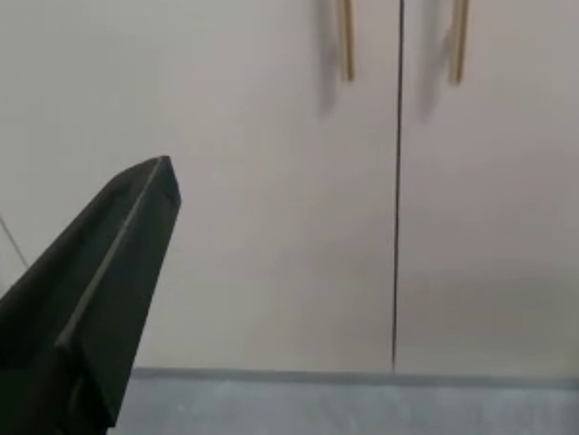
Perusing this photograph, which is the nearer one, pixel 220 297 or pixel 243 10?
pixel 243 10

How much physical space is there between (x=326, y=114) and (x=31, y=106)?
0.800 feet

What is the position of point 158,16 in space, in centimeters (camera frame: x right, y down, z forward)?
(-9.4, -14.7, 46.9)

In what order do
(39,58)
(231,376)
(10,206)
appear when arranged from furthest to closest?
(231,376), (10,206), (39,58)

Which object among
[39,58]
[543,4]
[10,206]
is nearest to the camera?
[543,4]

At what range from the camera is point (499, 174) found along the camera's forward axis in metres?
0.515

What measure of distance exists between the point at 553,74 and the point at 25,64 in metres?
0.405

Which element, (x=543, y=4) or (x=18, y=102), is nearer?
(x=543, y=4)

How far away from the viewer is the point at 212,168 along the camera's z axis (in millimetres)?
556

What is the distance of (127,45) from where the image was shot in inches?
19.28

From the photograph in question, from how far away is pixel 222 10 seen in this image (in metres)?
0.459

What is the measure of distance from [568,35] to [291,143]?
231 mm

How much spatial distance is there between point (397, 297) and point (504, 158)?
204mm

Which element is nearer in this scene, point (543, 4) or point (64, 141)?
point (543, 4)

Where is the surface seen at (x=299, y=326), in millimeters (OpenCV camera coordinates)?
(12, 118, 696)

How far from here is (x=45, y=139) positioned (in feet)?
1.863

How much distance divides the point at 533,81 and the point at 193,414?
621mm

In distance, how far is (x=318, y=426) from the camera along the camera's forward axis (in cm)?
82.3

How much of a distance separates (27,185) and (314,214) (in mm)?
267

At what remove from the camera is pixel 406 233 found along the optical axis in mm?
575

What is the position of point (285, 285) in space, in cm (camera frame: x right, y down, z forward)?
(-0.2, 6.8, 64.5)

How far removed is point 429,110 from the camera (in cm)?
48.3

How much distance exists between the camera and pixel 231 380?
0.881m
